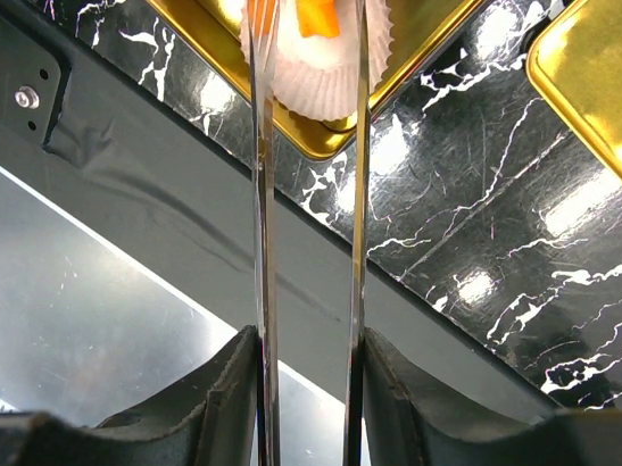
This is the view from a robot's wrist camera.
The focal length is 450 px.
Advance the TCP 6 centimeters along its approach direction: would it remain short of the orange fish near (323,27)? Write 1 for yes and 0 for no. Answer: 1
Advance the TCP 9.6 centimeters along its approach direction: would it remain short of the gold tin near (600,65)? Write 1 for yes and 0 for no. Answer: 1
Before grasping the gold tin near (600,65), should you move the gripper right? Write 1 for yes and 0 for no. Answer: 1
